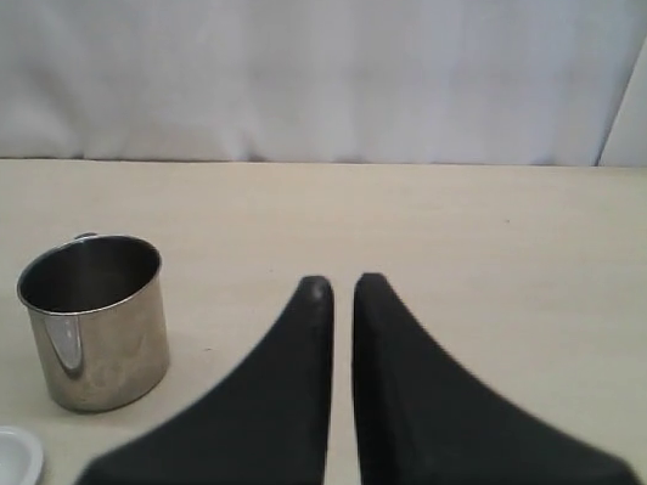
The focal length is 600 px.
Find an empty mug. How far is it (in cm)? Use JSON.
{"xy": [97, 321], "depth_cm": 35.0}
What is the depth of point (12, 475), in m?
0.33
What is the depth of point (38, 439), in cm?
34.4
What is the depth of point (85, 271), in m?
0.41
